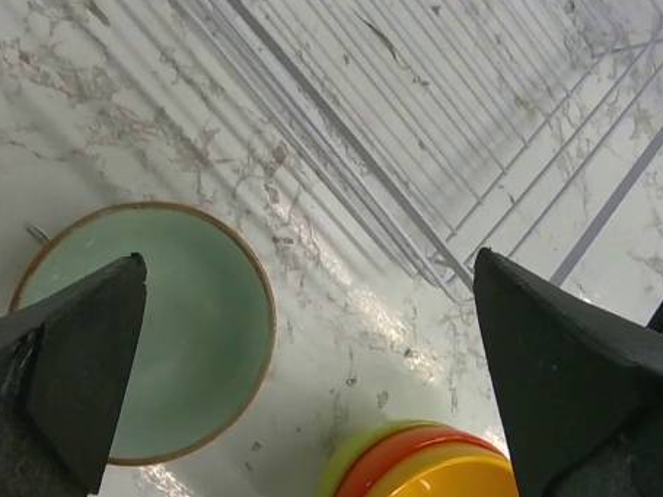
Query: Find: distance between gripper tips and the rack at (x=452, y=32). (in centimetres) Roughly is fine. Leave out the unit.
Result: 32
